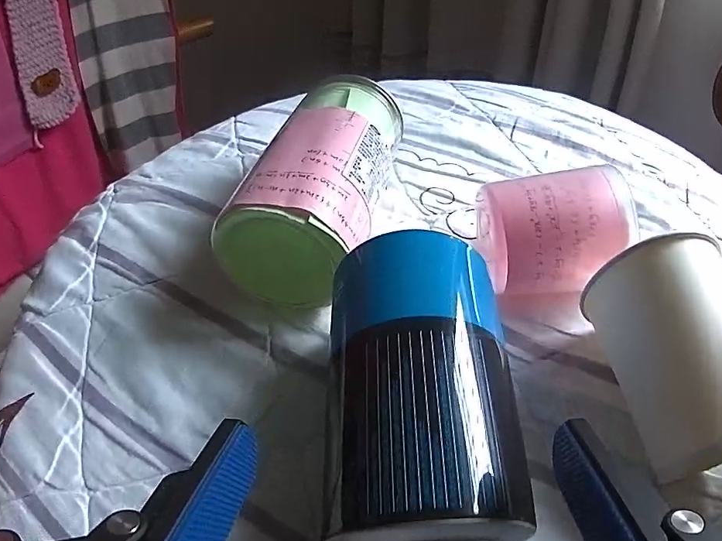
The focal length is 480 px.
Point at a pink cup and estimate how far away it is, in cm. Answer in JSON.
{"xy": [556, 231], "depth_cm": 20.2}
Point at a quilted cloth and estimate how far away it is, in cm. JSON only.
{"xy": [142, 378], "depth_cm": 19.3}
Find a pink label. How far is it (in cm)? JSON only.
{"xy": [308, 193], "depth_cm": 18.7}
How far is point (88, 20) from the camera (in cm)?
61.1
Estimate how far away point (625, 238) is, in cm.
20.4
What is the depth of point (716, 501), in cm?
16.0
